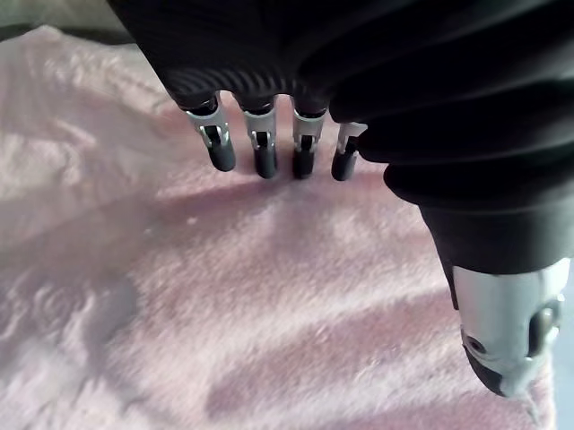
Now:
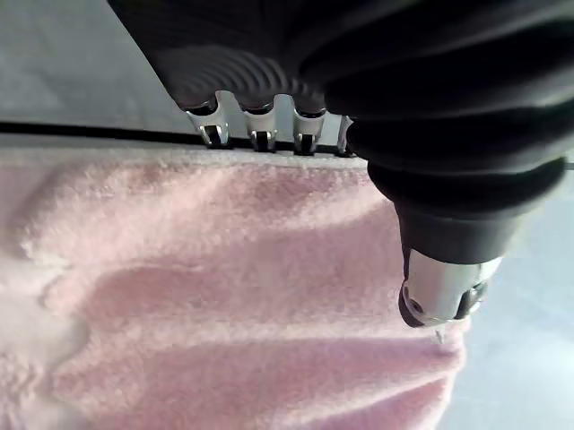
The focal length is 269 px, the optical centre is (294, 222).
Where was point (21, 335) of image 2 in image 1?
out of view
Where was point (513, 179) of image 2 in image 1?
on the gripper
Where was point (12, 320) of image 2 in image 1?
out of view
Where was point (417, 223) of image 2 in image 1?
on the gripper
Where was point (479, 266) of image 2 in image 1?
on the gripper
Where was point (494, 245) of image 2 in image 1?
on the gripper
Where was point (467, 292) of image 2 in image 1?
on the gripper
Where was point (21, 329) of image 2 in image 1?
out of view
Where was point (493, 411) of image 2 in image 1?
out of view
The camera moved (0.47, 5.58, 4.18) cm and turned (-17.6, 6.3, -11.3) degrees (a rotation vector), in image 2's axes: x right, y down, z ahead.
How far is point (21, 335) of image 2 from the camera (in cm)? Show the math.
In image 1: out of view, so can't triangulate
Depth ≈ 16.5 cm
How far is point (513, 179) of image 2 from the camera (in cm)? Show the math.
In image 1: it moves with the camera, so can't triangulate
Depth ≈ 5.4 cm
